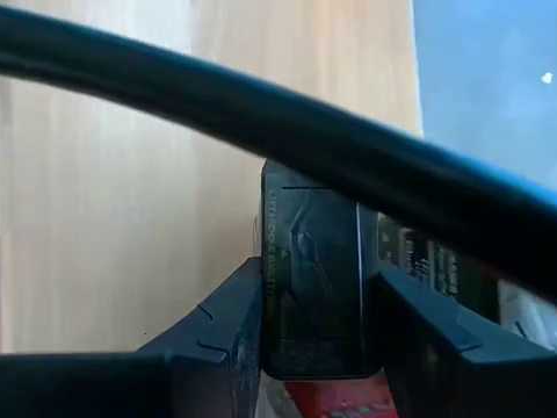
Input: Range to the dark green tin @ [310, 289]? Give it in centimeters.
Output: 9.0cm
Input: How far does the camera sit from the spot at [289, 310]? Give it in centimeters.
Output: 8.9cm
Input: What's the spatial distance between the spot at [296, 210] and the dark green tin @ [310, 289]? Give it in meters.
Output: 0.019m
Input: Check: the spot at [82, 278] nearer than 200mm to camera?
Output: Yes
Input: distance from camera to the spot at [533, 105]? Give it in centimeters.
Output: 136.7cm
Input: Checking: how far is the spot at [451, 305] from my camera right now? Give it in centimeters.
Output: 7.4cm
